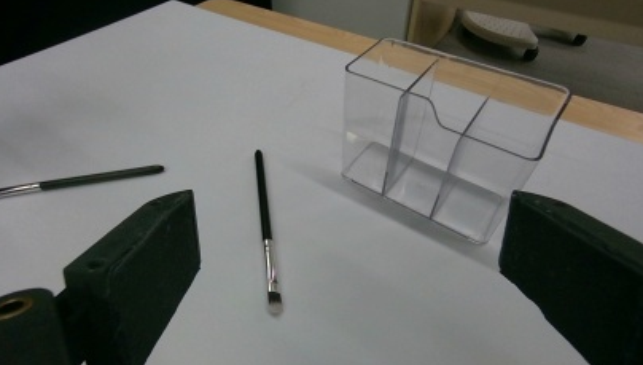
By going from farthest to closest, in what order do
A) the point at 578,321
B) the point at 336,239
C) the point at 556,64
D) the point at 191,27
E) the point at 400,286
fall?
the point at 556,64, the point at 191,27, the point at 336,239, the point at 400,286, the point at 578,321

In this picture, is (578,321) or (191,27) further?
(191,27)

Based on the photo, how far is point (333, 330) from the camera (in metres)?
0.210

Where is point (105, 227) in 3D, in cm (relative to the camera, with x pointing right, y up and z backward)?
(-16.7, -3.5, -26.4)

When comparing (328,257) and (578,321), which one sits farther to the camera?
(328,257)

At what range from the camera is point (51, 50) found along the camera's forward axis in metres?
0.469

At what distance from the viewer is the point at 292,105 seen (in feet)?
1.223

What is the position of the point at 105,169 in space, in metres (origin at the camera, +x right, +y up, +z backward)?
(-0.194, 0.011, -0.307)

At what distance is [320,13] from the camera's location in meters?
1.606

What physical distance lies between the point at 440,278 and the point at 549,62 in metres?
1.819

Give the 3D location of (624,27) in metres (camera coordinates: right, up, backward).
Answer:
(0.956, 0.487, -1.098)

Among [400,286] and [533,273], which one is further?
[400,286]

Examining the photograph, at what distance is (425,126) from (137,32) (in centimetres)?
48.1

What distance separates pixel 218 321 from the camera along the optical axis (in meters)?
0.214

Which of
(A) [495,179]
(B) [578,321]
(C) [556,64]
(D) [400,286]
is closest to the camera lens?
(B) [578,321]

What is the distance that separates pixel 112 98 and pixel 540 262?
1.428 feet

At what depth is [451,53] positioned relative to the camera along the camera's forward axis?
1.699 metres

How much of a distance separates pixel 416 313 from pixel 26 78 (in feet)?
1.672

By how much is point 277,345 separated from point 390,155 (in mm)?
145

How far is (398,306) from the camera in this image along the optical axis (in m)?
0.220

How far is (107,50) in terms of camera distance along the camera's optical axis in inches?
18.42

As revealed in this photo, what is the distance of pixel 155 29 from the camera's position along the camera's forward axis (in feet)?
1.682

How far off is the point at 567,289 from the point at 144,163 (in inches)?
12.75
